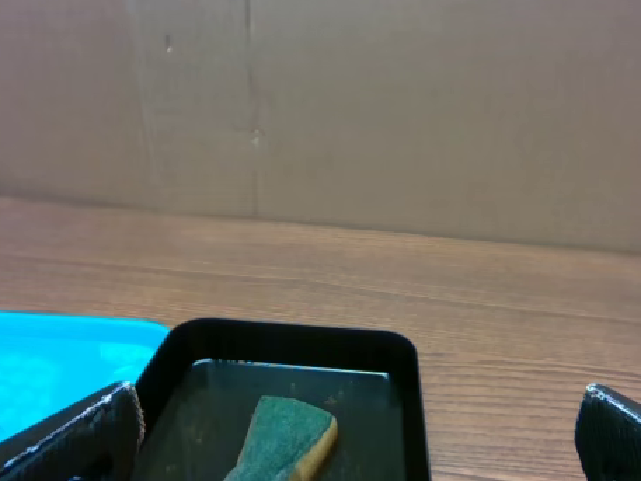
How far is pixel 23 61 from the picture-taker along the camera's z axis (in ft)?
1.98

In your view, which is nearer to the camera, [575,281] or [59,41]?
[575,281]

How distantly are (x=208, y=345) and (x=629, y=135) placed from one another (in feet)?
1.73

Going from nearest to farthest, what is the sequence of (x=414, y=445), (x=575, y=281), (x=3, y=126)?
(x=414, y=445), (x=575, y=281), (x=3, y=126)

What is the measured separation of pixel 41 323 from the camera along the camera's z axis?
0.41 metres

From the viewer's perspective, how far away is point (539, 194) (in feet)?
1.86

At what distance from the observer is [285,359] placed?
370 millimetres

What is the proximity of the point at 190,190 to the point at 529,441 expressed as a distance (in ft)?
1.70

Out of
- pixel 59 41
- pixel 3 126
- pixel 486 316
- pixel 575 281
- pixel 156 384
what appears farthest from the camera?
pixel 3 126

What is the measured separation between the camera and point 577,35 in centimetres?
47.7

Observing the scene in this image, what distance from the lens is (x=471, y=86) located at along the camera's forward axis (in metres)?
0.52

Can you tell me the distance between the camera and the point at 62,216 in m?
0.65

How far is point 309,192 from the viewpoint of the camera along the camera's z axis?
621 millimetres

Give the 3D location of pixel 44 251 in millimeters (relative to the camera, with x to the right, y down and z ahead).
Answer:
(-321, 13, 555)

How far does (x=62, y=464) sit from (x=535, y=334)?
429 millimetres

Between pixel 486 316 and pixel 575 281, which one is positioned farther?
pixel 575 281

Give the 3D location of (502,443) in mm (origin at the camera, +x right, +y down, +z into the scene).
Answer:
(128, 143, 308)

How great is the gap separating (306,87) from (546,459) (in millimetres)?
456

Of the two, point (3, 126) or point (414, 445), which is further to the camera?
point (3, 126)

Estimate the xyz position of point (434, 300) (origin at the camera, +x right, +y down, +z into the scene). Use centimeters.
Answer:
(12.1, 6.4, 47.3)

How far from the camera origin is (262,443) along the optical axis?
27.4 centimetres

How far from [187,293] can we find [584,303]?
1.385 feet

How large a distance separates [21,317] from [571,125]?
0.60 meters
